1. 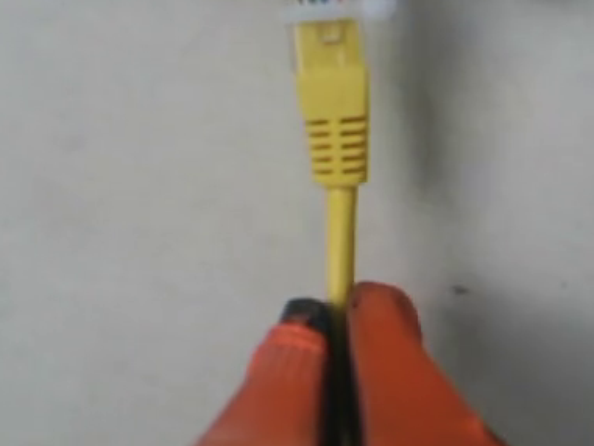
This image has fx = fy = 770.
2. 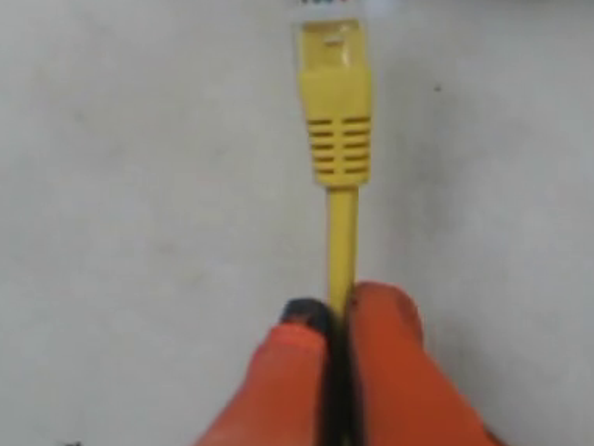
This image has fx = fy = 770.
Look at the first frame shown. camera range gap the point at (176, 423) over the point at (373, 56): 2.4 centimetres
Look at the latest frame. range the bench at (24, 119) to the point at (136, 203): 2.8 centimetres
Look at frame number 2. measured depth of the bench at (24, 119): 15.5 centimetres
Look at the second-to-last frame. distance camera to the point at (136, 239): 15.3 centimetres
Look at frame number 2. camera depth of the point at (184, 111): 15.4 centimetres
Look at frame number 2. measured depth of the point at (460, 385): 16.1 centimetres
